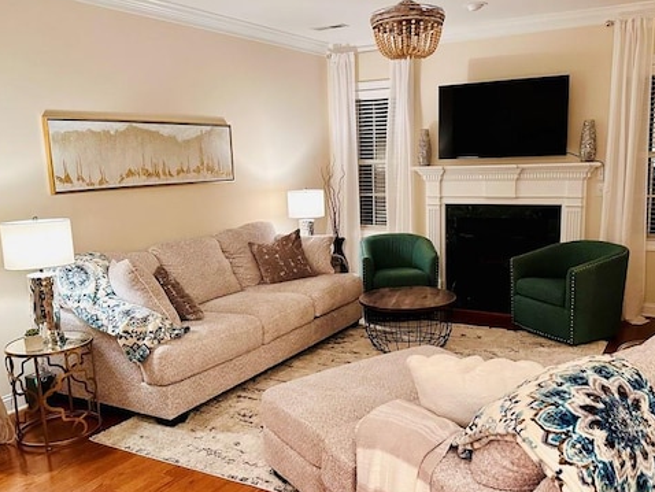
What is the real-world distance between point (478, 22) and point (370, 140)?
163 cm

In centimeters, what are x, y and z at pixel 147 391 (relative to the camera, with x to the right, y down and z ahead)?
(-102, 82, 347)

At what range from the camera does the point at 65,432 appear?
11.7 feet

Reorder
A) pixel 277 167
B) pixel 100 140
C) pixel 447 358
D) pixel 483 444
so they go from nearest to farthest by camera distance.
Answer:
1. pixel 483 444
2. pixel 447 358
3. pixel 100 140
4. pixel 277 167

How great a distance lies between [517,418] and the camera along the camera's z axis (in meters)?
1.50

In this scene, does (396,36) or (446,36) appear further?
(446,36)

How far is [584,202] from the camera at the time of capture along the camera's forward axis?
5254 millimetres

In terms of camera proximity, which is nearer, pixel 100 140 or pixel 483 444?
pixel 483 444

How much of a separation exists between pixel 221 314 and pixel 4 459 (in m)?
1.47

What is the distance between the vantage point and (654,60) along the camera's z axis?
4.90 m

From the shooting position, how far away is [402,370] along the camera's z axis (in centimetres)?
286

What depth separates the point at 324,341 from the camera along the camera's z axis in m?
4.91

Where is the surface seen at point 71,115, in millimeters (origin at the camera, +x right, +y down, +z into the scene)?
(-1654, -842, 4055)

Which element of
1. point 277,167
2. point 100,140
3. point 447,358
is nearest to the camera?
point 447,358

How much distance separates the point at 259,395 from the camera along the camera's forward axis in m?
3.88

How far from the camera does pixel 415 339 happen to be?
4.81 m

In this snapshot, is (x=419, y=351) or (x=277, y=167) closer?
(x=419, y=351)

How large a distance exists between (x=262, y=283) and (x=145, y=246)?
964 millimetres

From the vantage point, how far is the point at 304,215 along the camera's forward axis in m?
5.70

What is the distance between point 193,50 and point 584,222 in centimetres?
363

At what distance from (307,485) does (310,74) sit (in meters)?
4.73

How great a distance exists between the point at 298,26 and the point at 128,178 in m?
2.14

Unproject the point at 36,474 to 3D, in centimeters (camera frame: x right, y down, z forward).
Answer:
(-144, 113, 305)
